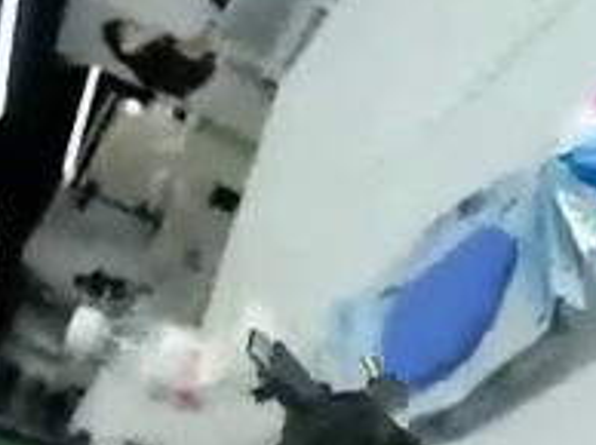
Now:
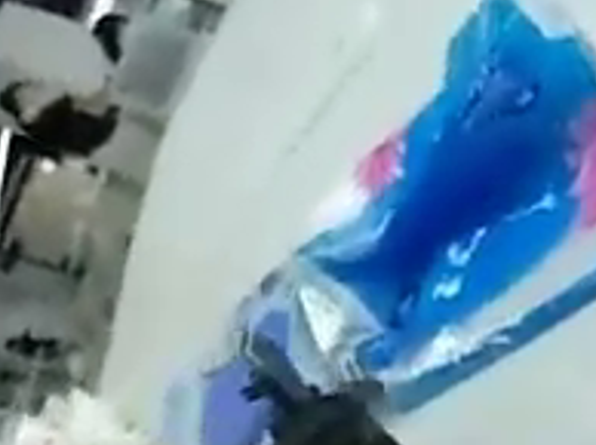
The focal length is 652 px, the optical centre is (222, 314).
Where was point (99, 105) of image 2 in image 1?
[197, 50]
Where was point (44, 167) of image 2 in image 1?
[129, 109]
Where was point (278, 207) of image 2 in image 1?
[467, 136]
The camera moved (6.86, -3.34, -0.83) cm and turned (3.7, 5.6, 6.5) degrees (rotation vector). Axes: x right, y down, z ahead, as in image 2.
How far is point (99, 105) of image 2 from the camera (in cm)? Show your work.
In image 1: (197, 50)
Lens distortion: too large to triangulate
Depth by eye: about 364.9 cm
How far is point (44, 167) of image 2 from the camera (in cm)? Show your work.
In image 1: (129, 109)
Lens distortion: too large to triangulate
Depth by eye: about 516.8 cm
